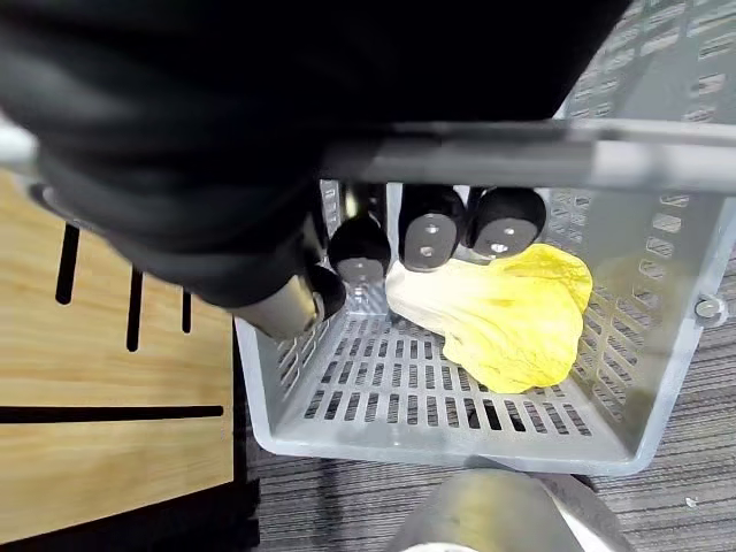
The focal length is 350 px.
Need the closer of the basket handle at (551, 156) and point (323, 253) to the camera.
the basket handle at (551, 156)
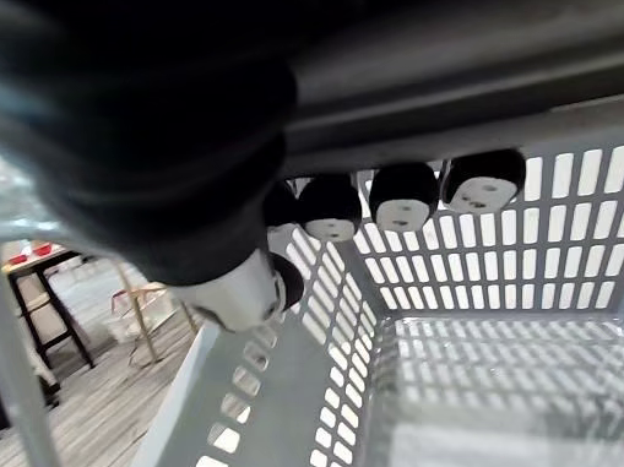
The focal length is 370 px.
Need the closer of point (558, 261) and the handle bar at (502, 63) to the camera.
the handle bar at (502, 63)
